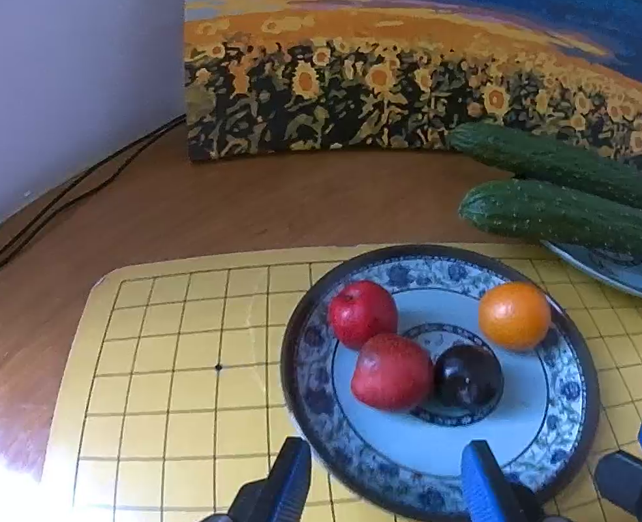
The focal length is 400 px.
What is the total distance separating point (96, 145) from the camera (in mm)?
354

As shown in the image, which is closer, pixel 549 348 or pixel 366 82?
pixel 549 348

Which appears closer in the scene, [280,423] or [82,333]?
[280,423]

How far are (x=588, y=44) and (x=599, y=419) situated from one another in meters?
0.37

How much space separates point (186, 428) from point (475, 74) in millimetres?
353

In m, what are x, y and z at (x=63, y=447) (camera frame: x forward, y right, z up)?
(0.148, -0.129, -0.079)

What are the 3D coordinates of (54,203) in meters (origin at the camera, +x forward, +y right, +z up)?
(0.318, -0.254, 0.069)

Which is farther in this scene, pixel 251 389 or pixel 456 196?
pixel 456 196

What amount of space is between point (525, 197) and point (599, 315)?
8.9 centimetres

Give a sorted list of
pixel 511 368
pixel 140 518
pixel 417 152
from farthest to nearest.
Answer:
1. pixel 417 152
2. pixel 511 368
3. pixel 140 518

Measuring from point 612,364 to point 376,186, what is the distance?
20.8 cm

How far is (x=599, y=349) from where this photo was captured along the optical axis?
18.1cm

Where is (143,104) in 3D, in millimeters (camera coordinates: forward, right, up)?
(363, -184, 167)

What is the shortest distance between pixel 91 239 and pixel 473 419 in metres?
0.29

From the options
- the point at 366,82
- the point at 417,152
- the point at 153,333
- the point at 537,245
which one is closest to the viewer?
the point at 153,333

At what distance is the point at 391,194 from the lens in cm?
29.5

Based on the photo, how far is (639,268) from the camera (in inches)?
8.85

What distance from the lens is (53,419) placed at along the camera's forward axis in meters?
0.16

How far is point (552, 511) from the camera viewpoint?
11.9cm

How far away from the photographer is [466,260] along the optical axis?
0.21 m

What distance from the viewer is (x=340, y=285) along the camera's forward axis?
20.0cm

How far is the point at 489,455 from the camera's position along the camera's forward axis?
0.09 m

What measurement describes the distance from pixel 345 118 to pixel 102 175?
235mm
